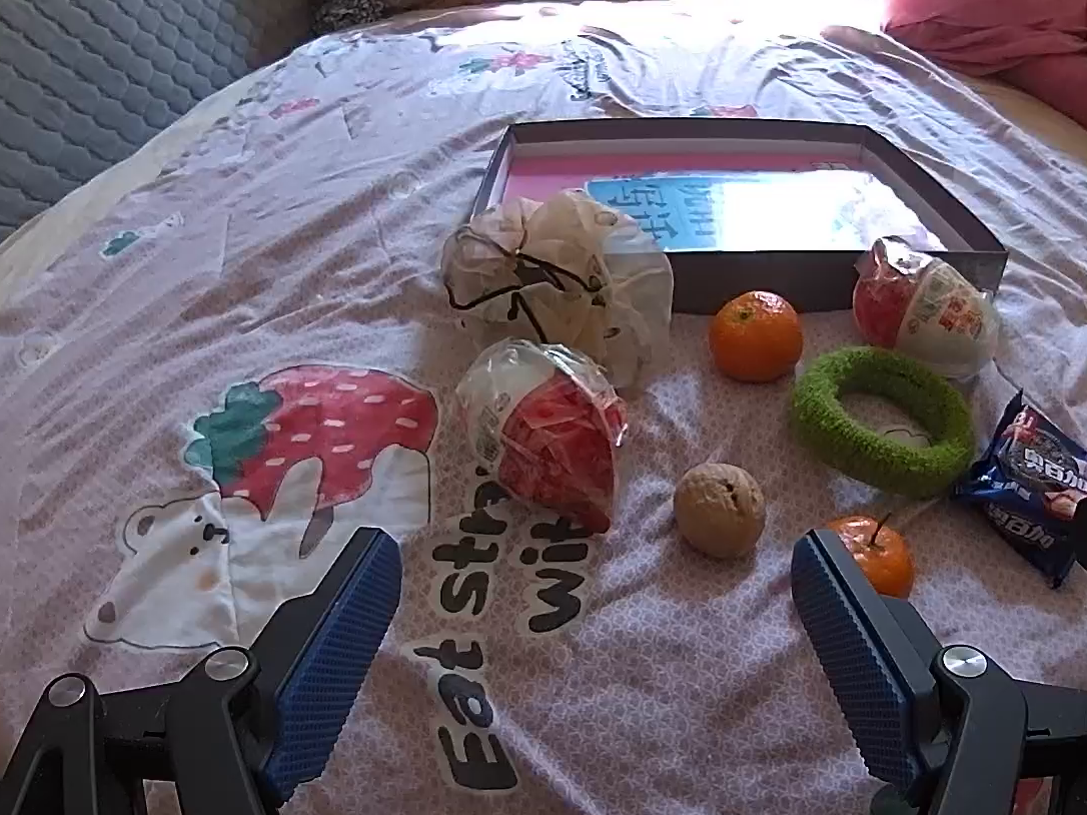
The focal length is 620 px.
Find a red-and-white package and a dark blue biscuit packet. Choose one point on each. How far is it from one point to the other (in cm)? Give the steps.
Red-and-white package: pixel (548, 420), depth ≈ 19.1 cm
Dark blue biscuit packet: pixel (1031, 479), depth ≈ 19.0 cm
Difference across the image ≈ 18.1 cm
Depth difference = 19.1 - 19.0 = 0.1 cm
Straight-line distance = sqrt(difference across the image^2 + depth difference^2) = sqrt(18.1^2 + 0.1^2) = 18.1 cm
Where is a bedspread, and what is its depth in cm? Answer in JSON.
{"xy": [598, 740], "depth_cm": 15.5}
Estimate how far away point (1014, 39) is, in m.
0.690
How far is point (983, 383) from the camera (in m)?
0.253
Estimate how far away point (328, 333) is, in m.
0.301
